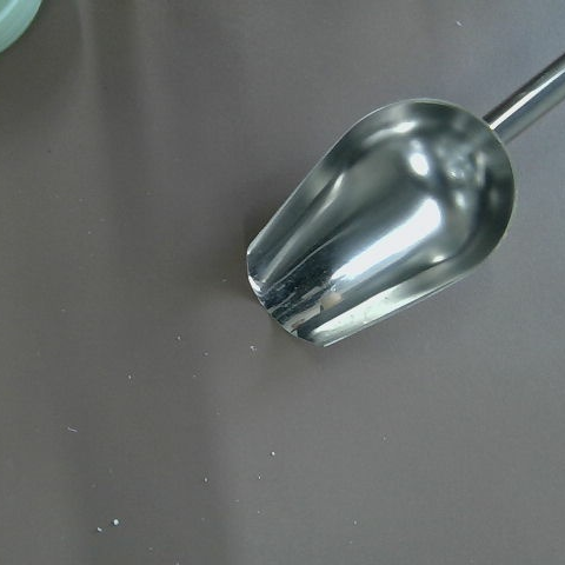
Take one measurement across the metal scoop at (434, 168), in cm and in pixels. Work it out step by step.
Real size: about 9.0 cm
Edges: (402, 102), (481, 261)
Apparent size = sqrt((481 - 402)^2 + (261 - 102)^2) = 178 px
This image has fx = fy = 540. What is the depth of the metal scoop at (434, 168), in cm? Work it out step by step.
Depth = focal length * real size / apparent size = 540 * 9.0 / 178 = 27.3 cm
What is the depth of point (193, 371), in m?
0.323
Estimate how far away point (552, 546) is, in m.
0.310
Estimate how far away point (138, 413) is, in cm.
32.5
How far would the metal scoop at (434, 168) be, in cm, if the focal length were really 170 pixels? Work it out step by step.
Depth = focal length * real size / apparent size = 170 * 9.0 / 178 = 8.6 cm
